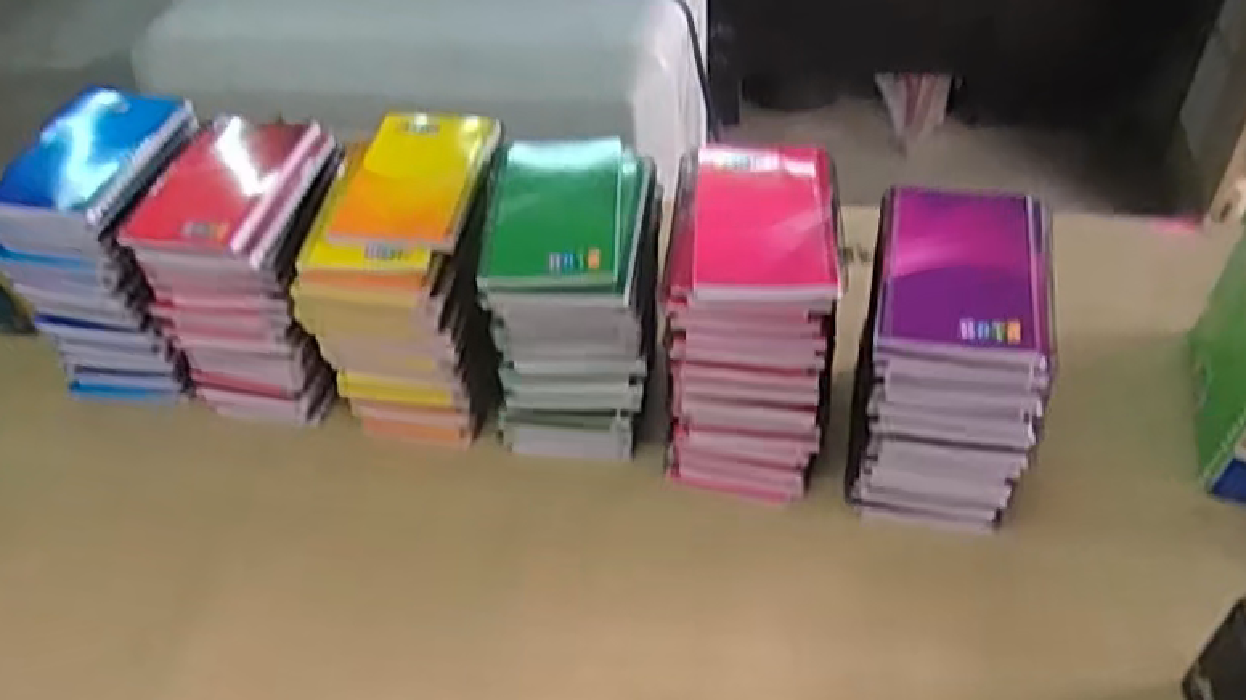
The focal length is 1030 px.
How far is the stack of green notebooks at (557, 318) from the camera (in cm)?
68.1
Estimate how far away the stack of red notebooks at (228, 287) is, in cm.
72.7
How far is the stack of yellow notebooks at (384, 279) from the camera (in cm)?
71.6
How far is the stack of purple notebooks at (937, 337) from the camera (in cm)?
62.2
